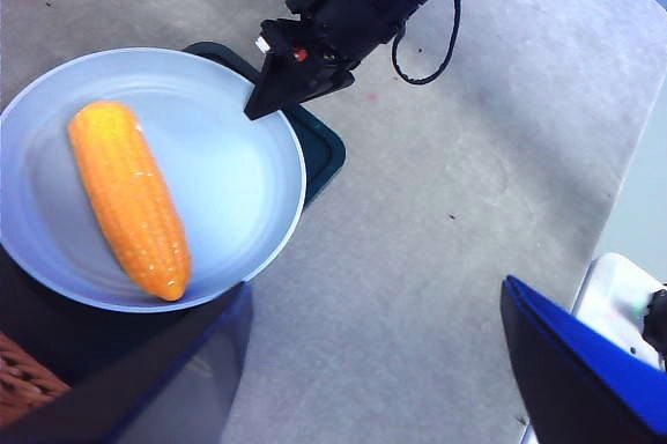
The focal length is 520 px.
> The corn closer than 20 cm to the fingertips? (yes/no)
No.
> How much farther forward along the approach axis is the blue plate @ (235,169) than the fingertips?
27 cm.
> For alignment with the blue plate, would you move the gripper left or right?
Left.
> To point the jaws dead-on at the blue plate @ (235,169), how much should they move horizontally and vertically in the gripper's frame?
11 cm to the left, 7 cm down.
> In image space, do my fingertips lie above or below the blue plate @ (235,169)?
Below.
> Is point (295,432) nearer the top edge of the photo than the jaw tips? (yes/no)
No.
